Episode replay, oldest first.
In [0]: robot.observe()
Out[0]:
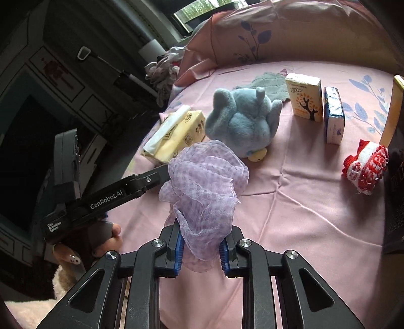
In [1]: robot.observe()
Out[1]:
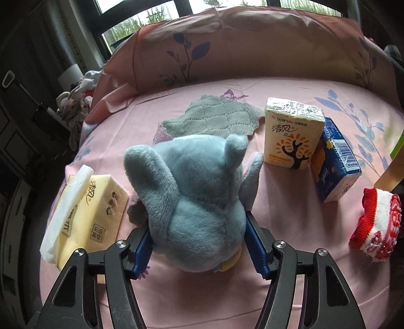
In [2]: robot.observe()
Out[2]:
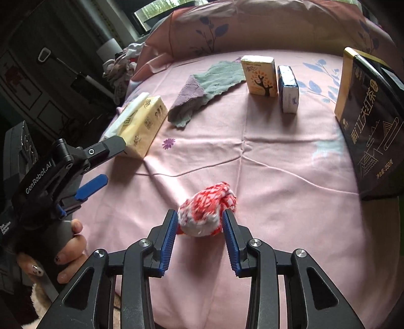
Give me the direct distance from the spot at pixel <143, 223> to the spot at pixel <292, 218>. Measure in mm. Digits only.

181

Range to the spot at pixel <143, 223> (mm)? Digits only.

190

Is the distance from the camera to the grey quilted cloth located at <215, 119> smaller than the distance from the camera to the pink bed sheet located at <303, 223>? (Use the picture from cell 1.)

Nope

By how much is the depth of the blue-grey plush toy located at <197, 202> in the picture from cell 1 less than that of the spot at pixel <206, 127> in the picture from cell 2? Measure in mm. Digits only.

155

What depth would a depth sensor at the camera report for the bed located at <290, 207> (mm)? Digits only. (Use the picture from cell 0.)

154

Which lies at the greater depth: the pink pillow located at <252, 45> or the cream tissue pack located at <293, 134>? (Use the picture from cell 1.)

pink pillow

